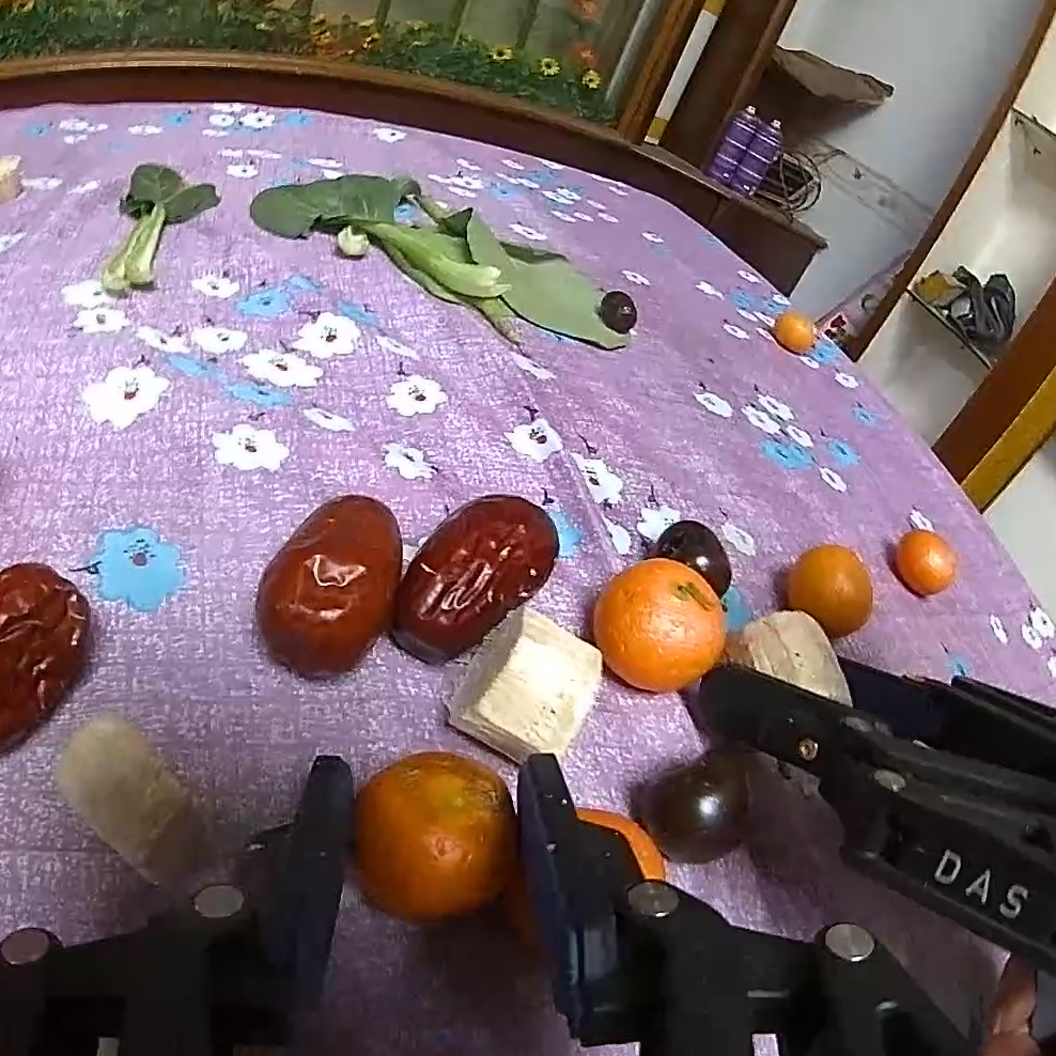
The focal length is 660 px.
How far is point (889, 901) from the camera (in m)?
0.15
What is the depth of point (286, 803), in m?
0.13
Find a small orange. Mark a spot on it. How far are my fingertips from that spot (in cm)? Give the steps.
Where the fingertips would meet: pixel (434, 775), depth ≈ 13.1 cm
Small orange: pixel (654, 614), depth ≈ 16.0 cm
Forward = object depth - fingertip depth = 16.0 - 13.1 = 2.9 cm
Right of the fingertips ≈ 5.6 cm
Down from the fingertips ≈ -3.2 cm
Straight-line distance = √(forward² + right² + down²) = √(2.9² + 5.6² + (-3.2)²) = 7.1 cm
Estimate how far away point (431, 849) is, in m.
0.11
